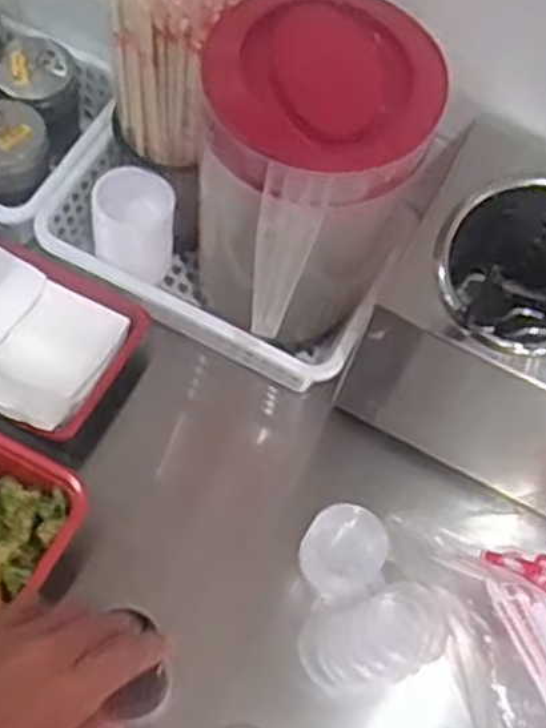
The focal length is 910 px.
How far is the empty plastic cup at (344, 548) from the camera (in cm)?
58.0
